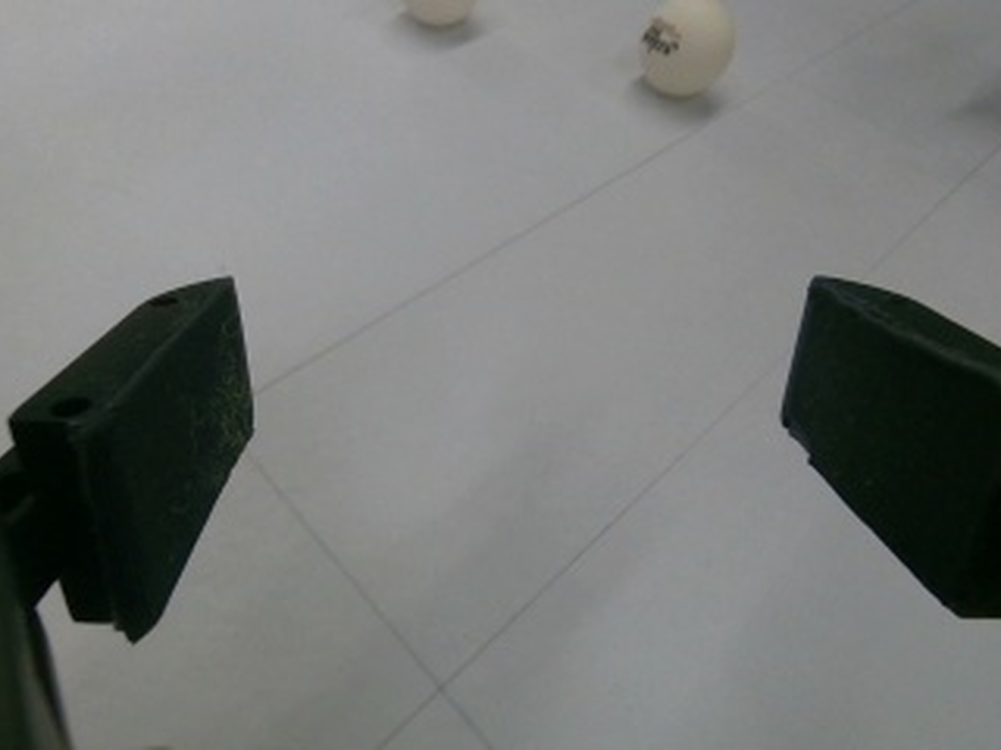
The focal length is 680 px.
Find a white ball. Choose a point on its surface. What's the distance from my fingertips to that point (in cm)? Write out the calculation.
Where the fingertips would meet: at (504, 346), depth ≈ 10.8 cm
White ball: at (689, 32), depth ≈ 27.4 cm
Ahead = object depth − fingertip depth = 27.4 − 10.8 = 16.6 cm
Right of the fingertips ≈ 8.2 cm
Down from the fingertips ≈ -13.5 cm
Total distance = √(ahead² + right² + down²) = √(16.6² + 8.2² + (-13.5)²) = 22.9 cm
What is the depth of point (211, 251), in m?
0.22
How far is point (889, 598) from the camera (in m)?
0.17
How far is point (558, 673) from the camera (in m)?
0.15
